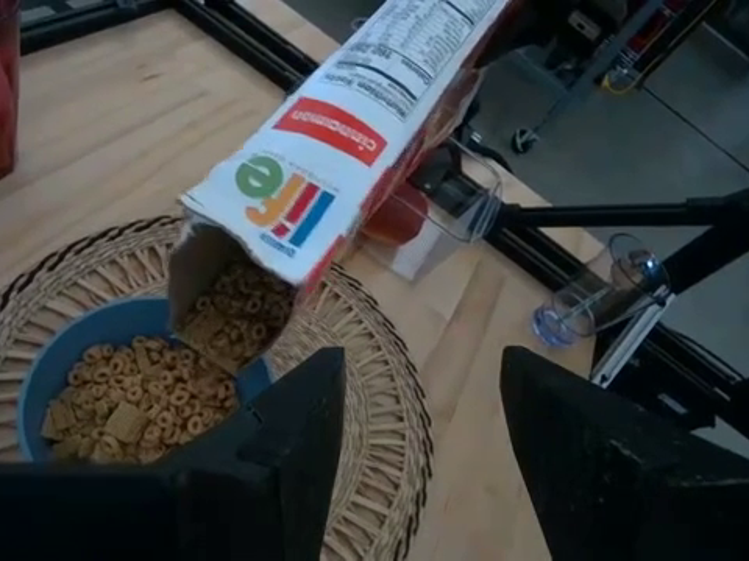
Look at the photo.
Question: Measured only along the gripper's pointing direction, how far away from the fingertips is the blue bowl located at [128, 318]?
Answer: Approximately 0.226 meters.

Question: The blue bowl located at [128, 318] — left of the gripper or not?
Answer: Yes.

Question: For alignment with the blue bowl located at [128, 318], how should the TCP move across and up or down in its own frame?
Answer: Left: 0.190 meters, down: 0.087 meters.

